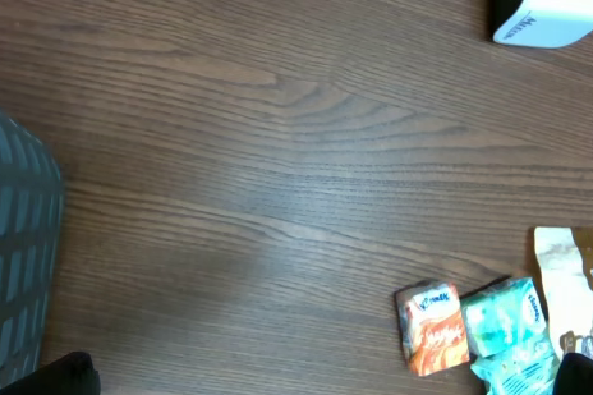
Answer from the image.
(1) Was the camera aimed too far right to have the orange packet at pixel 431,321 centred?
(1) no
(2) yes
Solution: (1)
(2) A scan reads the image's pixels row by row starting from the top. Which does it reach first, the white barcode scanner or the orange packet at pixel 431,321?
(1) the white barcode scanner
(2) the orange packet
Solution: (1)
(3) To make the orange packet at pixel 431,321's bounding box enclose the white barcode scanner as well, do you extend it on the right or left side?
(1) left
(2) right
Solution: (2)
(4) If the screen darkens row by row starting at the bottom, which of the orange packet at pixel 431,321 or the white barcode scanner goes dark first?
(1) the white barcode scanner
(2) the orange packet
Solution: (2)
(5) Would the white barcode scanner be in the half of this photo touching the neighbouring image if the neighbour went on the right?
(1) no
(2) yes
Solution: (2)
